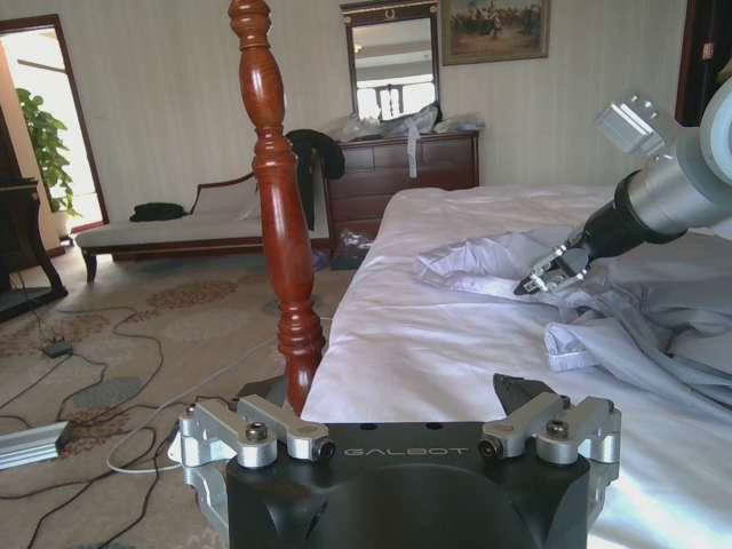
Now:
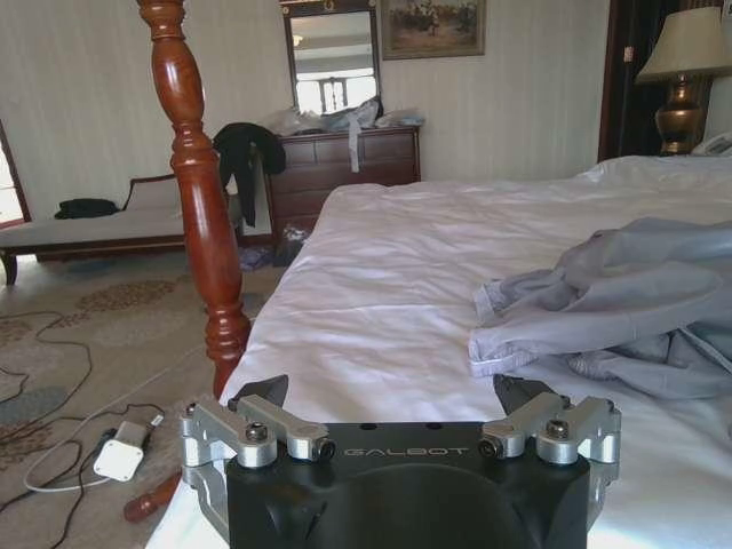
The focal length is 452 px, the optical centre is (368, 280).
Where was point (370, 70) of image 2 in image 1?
[429, 76]
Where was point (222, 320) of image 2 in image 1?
[294, 317]
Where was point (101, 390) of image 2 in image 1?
[171, 382]
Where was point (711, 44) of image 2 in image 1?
out of view
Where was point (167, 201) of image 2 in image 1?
[230, 206]
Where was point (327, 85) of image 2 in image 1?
[384, 92]
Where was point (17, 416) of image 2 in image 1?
[99, 402]
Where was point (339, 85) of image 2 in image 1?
[395, 92]
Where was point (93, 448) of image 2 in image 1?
[166, 435]
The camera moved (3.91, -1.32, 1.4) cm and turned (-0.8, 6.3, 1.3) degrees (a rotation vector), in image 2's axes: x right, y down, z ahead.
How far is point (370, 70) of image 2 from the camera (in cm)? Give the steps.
Same point in image 1: (429, 76)
Lens distortion: small
With the camera's turn undone = (429, 76) rotated by (0.8, -6.3, -1.3) degrees = (374, 69)
Parallax in x = 374 − 370 = 4 px, too small to triangulate
Estimated depth ≈ 355.9 cm
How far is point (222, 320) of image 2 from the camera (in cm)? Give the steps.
Same point in image 1: (294, 317)
Lens distortion: small
With the camera's turn undone = (294, 317) rotated by (0.8, -6.3, -1.3) degrees = (243, 314)
Parallax in x = 243 − 222 = 21 px
Pixels from centre = 243 − 368 = -125 px
Depth = (focal length × move right − pixels from centre × move ahead) ÷ parallax = (452 × 3.91 − (-125) × 1.4) ÷ 21 = (1767.32 − (-175)) ÷ 21 = 1942.32 ÷ 21 = 92.5 cm
